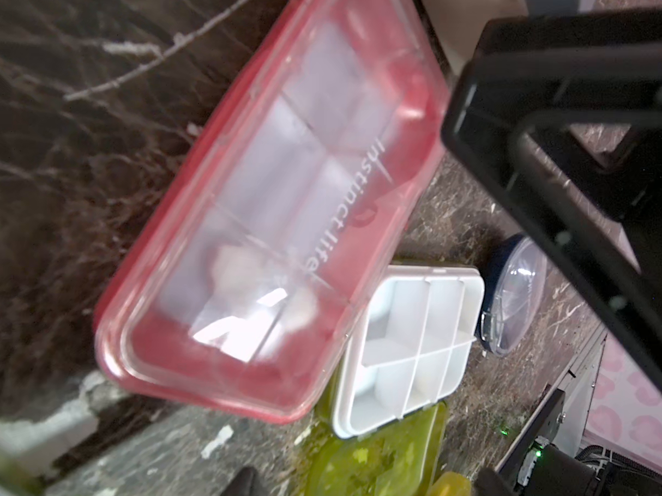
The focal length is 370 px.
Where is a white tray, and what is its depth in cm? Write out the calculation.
Position in the image: (409, 344)
Edges: (387, 422), (430, 267)
Size in the image = √((430 − 387)² + (422 − 267)²) = 161 px
True size ≈ 6.6 cm
Depth = focal length × true size ÷ size in the image = 370 × 6.6 ÷ 161 = 15.2 cm
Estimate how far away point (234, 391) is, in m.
0.10
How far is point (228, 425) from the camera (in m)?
0.12
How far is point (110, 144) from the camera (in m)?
0.08
